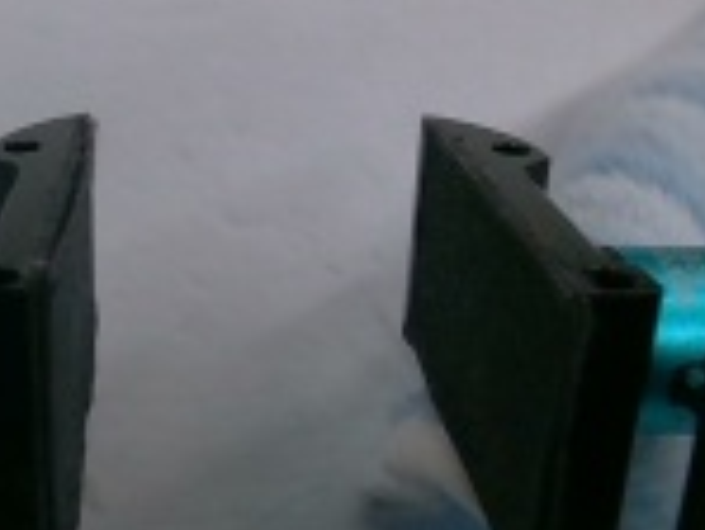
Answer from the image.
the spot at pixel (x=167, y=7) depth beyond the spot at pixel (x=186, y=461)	1 inch
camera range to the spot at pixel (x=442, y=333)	4 inches
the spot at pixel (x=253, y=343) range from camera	5 inches
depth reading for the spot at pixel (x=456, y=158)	4 inches
